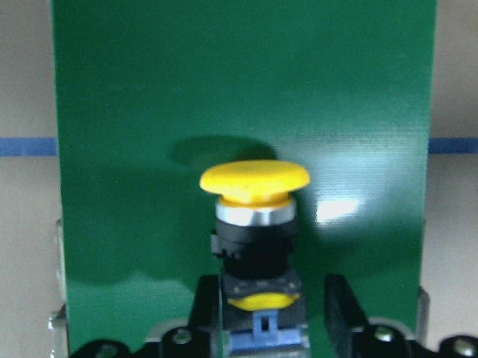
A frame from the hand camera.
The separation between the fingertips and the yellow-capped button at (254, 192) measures 4.9 cm.
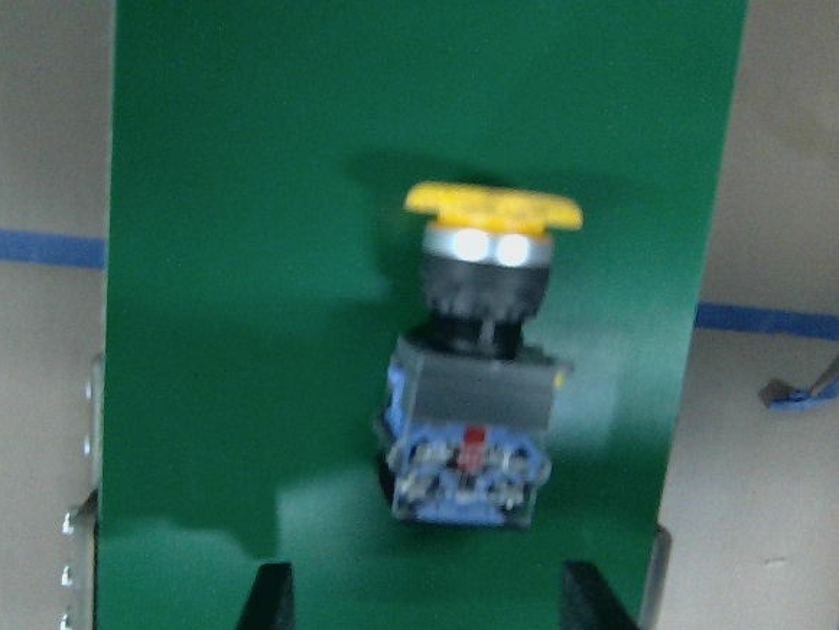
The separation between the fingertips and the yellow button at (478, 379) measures 5.5 cm.
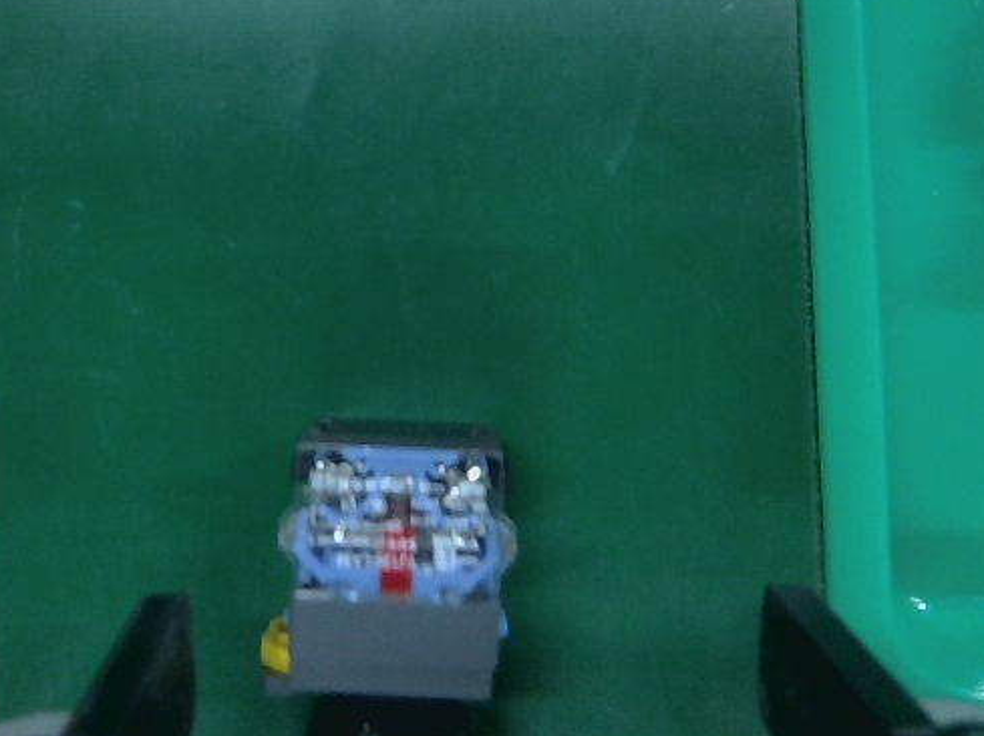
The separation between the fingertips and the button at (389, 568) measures 2.7 cm.
